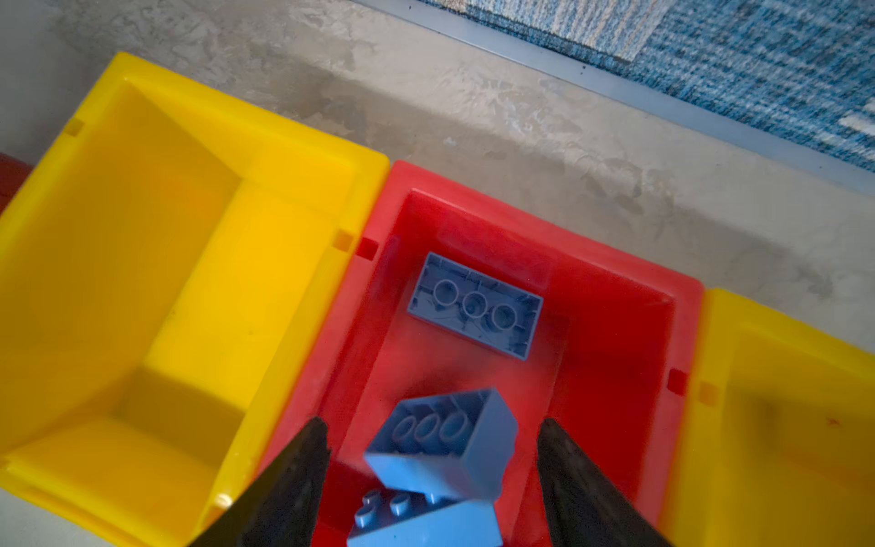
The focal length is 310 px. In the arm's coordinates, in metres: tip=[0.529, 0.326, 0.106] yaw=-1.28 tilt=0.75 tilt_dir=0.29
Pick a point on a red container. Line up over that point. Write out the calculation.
Red container: at (603, 373)
Spot straight below the gripper: (428, 425)
Gap right in the picture ≈ 0.073 m
Gap up in the picture ≈ 0.018 m
Picture right, in the arm's axes = (cos(yaw), sin(yaw)) = (cos(-1.28), sin(-1.28)) = (0.287, -0.958)
Picture up, in the arm's axes = (-sin(yaw), cos(yaw)) = (0.958, 0.287)
Move = gap right × picture right + gap up × picture up = 0.073 × (0.287, -0.958) + 0.018 × (0.958, 0.287) = (0.038, -0.065) m
Goal = tip + move = (0.529, 0.326) + (0.038, -0.065) = (0.567, 0.261) m
Length of the move = √(0.038² + (-0.065)²) = 0.075 m
Already lined up (within 0.02 m)? 0.075 ≥ 0.02, so no
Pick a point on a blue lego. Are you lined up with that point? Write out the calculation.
Blue lego: at (463, 301)
Spot straight below the gripper: (428, 425)
Gap right in the picture ≈ 0.017 m
Gap up in the picture ≈ 0.050 m
Picture right, in the arm's axes = (cos(yaw), sin(yaw)) = (cos(-1.28), sin(-1.28)) = (0.287, -0.958)
Picture up, in the arm's axes = (-sin(yaw), cos(yaw)) = (0.958, 0.287)
Move = gap right × picture right + gap up × picture up = 0.017 × (0.287, -0.958) + 0.050 × (0.958, 0.287) = (0.053, -0.002) m
Goal = tip + move = (0.529, 0.326) + (0.053, -0.002) = (0.582, 0.324) m
Length of the move = √(0.053² + (-0.002)²) = 0.053 m
Lined up (within 0.02 m)? 0.053 ≥ 0.02, so no
